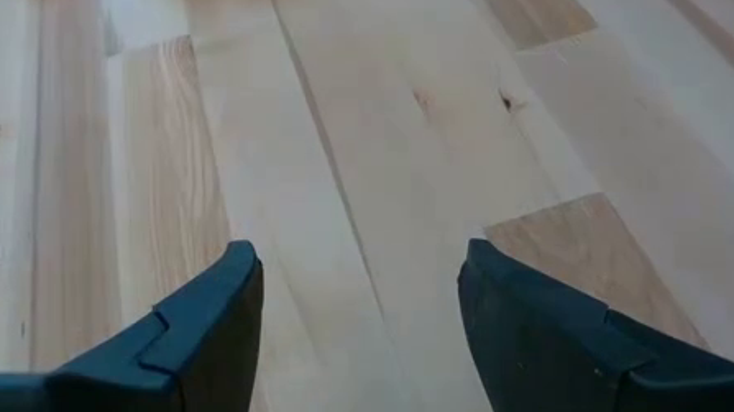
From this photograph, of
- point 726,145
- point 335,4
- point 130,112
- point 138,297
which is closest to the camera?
point 138,297

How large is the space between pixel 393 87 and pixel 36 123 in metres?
0.165

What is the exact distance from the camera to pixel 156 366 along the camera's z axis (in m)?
0.059

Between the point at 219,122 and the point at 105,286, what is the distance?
0.269 ft

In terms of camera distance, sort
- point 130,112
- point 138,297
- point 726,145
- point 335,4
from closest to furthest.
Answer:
point 138,297 < point 726,145 < point 130,112 < point 335,4

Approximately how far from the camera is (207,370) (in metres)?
0.067

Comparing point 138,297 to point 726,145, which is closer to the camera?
point 138,297

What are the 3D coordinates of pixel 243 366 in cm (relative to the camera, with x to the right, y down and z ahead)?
(-2.0, 2.6, 8.6)

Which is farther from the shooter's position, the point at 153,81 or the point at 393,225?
the point at 153,81

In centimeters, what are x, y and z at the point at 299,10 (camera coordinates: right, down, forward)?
(-3.4, -9.8, 25.9)

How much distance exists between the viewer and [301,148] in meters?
0.216

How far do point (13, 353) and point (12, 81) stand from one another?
5.66 inches

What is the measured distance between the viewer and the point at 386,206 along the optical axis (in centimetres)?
20.0

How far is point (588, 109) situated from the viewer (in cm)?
21.9

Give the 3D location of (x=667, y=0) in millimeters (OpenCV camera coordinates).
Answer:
(134, -93, 248)

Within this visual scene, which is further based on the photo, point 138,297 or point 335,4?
point 335,4

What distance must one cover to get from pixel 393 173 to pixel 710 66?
0.138m

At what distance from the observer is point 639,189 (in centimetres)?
20.0

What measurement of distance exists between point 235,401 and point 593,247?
0.478ft

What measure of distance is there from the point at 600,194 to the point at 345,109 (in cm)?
10.2

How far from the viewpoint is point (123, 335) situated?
0.215 feet

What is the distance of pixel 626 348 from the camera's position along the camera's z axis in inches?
2.67

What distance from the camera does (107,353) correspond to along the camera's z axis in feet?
0.201
